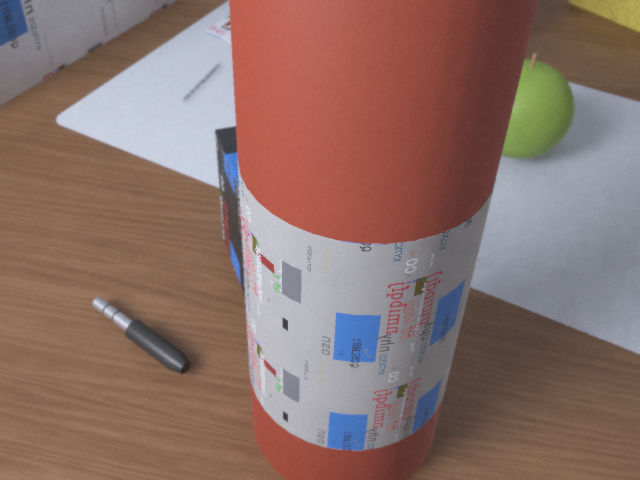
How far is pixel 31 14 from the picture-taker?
540 mm

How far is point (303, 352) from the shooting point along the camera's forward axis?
0.881ft

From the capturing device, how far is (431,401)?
30.5 centimetres

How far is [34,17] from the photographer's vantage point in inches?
21.41

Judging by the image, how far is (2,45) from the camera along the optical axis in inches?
20.79

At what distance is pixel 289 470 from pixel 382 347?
10.1cm

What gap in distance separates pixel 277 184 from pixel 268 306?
5.9 cm

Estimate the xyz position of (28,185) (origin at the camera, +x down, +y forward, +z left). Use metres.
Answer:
(-0.035, 0.482, 0.187)

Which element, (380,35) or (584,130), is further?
(584,130)

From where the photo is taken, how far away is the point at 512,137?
1.589ft

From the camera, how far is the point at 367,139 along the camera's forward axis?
200 mm

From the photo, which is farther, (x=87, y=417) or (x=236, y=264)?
(x=236, y=264)

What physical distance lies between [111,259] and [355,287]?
0.237 meters

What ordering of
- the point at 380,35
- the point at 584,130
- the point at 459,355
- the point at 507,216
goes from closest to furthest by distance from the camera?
the point at 380,35
the point at 459,355
the point at 507,216
the point at 584,130

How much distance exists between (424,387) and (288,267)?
0.084 m

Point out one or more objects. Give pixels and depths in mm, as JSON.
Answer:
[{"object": "plug", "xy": [146, 338], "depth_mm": 380}]

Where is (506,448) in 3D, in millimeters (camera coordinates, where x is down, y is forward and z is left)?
(98, 352, -87)

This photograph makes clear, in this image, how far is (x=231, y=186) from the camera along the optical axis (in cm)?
38.3
